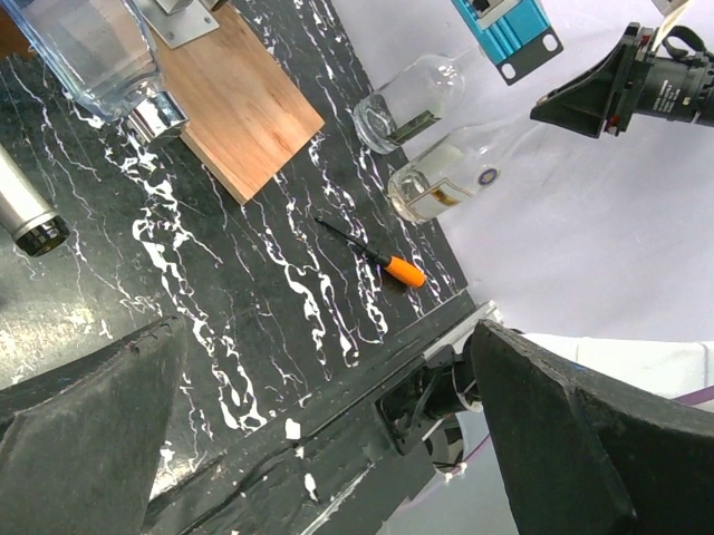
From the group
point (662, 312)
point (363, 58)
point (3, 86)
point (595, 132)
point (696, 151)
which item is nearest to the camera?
point (3, 86)

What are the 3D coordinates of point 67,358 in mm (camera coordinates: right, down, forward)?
(-211, 66, 339)

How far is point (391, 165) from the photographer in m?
0.80

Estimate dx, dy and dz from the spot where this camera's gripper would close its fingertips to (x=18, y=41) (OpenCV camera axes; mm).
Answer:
(-194, -155, 129)

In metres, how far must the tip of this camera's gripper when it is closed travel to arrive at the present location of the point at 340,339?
0.41

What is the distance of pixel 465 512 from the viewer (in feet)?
1.99

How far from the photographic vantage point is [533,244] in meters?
0.80

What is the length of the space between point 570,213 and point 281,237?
18.34 inches

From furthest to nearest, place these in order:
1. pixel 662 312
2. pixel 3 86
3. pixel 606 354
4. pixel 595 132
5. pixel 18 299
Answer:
pixel 662 312, pixel 595 132, pixel 606 354, pixel 3 86, pixel 18 299

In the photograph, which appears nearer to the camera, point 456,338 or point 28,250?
point 28,250

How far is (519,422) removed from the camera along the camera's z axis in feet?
0.37

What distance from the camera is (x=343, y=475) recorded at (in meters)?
0.49

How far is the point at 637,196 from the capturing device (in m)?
0.70

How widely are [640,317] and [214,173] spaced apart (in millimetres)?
648

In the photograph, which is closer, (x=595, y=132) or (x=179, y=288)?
(x=179, y=288)

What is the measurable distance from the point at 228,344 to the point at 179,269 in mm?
83

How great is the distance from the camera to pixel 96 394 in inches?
3.66

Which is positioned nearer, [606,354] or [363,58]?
[606,354]

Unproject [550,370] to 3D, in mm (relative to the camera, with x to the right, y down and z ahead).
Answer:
(40, 21, 101)

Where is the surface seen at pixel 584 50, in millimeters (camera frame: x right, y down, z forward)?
(319, -306, 692)

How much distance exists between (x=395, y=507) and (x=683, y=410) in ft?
1.64

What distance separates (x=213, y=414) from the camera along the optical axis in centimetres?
40.8

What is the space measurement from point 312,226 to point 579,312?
47.0cm

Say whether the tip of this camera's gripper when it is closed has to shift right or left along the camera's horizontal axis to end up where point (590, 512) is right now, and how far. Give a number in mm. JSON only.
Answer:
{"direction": "right", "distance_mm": 49}

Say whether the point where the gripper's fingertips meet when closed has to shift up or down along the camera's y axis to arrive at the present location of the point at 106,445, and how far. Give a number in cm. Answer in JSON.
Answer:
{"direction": "down", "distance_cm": 1.8}

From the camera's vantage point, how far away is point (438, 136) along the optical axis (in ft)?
2.75

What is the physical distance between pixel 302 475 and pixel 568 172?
581mm
